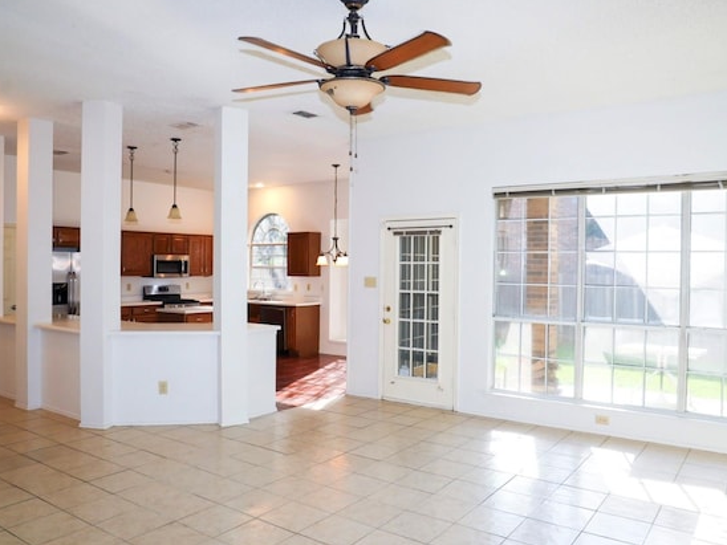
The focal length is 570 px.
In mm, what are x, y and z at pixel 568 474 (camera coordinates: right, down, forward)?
(1458, 1434, 4017)

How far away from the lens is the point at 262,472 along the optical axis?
4.05 metres

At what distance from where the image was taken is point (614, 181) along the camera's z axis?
191 inches

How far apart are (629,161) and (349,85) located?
3100 mm

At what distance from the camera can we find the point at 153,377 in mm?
5199

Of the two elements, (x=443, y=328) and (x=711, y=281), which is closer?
(x=711, y=281)

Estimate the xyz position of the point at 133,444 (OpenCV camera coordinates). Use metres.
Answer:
(-1.85, 1.39, 4.63)

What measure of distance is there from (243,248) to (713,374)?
4147 mm

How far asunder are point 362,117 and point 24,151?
10.9 feet

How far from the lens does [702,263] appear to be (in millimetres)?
4566

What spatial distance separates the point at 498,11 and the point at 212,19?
1.62 meters

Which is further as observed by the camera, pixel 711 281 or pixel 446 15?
pixel 711 281

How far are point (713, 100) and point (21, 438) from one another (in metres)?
6.21

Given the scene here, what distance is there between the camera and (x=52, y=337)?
18.3 feet

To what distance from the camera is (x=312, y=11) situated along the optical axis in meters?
3.14

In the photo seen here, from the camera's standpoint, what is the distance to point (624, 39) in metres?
3.44

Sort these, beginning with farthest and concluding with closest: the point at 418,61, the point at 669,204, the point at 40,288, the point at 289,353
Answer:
the point at 289,353 → the point at 40,288 → the point at 669,204 → the point at 418,61

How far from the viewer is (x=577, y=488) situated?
376 cm

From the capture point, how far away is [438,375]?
5.85 metres

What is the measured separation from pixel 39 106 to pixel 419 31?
370cm

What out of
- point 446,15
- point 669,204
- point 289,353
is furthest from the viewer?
point 289,353

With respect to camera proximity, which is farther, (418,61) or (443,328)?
(443,328)

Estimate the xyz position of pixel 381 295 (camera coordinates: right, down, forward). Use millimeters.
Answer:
(198, 246, 6214)
